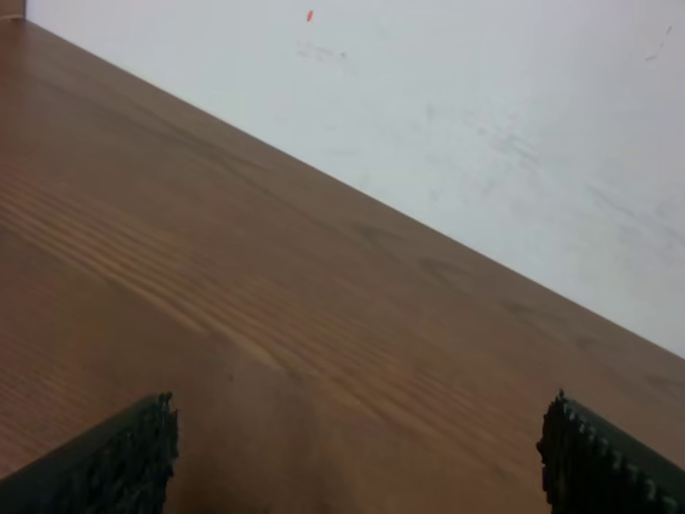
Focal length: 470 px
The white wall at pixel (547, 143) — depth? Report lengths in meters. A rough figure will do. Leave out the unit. 0.55
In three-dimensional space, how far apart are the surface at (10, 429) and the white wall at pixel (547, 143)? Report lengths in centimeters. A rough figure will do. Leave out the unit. 57
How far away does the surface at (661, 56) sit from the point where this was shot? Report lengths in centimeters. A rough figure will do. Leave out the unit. 49
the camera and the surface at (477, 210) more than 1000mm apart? Nope
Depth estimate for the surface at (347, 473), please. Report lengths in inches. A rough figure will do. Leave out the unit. 11
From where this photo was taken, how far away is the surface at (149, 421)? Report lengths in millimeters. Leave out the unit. 86
